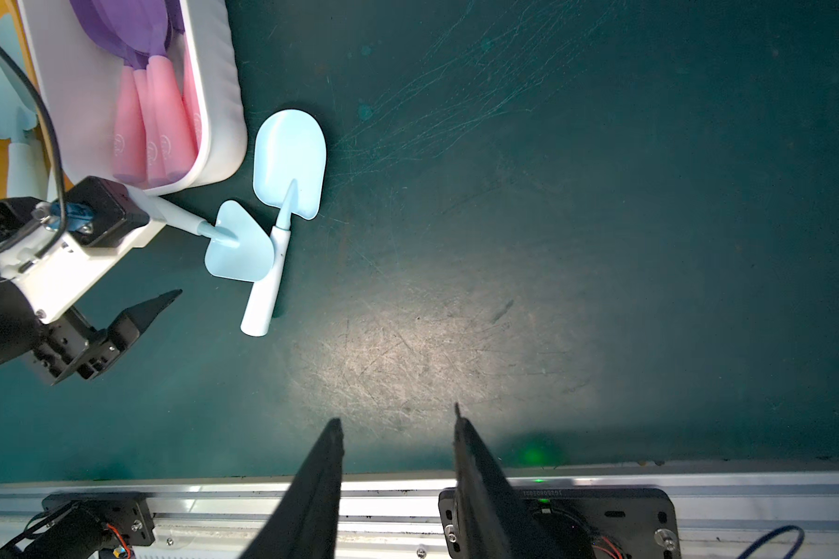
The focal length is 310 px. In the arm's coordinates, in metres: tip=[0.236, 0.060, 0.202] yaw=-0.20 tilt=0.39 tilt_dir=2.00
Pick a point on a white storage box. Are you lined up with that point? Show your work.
White storage box: pixel (79, 72)
Going straight down, the gripper lands at: (443, 292)
Offset right in the picture ~ -0.334 m
Offset up in the picture ~ 0.184 m
Picture right, in the arm's axes = (cos(yaw), sin(yaw)) = (cos(-0.20), sin(-0.20)) = (0.980, -0.199)
Picture up, in the arm's axes = (-sin(yaw), cos(yaw)) = (0.199, 0.980)
Move = offset right * picture right + offset up * picture up = -0.334 * (0.980, -0.199) + 0.184 * (0.199, 0.980) = (-0.291, 0.247) m
Goal = tip + move = (0.236, 0.060) + (-0.291, 0.247) = (-0.055, 0.307) m
Length of the move = sqrt((-0.291)**2 + 0.247**2) = 0.382 m
Lined up (within 0.02 m)? 0.382 >= 0.02, so no
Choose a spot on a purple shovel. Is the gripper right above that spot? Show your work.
Purple shovel: pixel (138, 33)
Going straight down, the gripper lands at: (443, 292)
Offset right in the picture ~ -0.274 m
Offset up in the picture ~ 0.213 m
Picture right, in the arm's axes = (cos(yaw), sin(yaw)) = (cos(-0.20), sin(-0.20)) = (0.980, -0.199)
Picture up, in the arm's axes = (-sin(yaw), cos(yaw)) = (0.199, 0.980)
Move = offset right * picture right + offset up * picture up = -0.274 * (0.980, -0.199) + 0.213 * (0.199, 0.980) = (-0.226, 0.263) m
Goal = tip + move = (0.236, 0.060) + (-0.226, 0.263) = (0.010, 0.323) m
Length of the move = sqrt((-0.226)**2 + 0.263**2) = 0.347 m
Lined up (within 0.02 m)? 0.347 >= 0.02, so no
